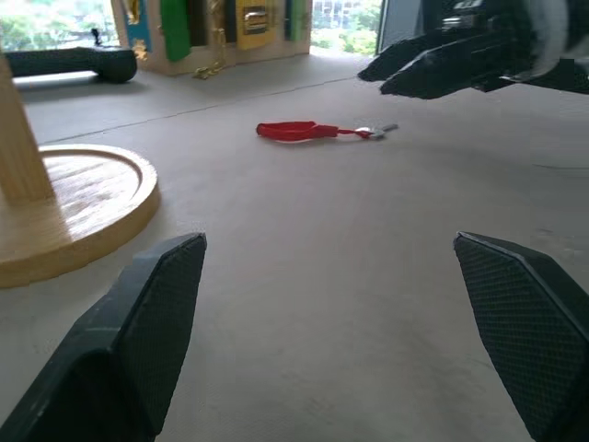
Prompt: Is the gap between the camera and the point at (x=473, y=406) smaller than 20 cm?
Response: Yes.

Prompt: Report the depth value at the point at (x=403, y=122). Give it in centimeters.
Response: Around 33.3 cm.

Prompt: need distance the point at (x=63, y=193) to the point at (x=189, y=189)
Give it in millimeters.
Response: Around 63 mm.

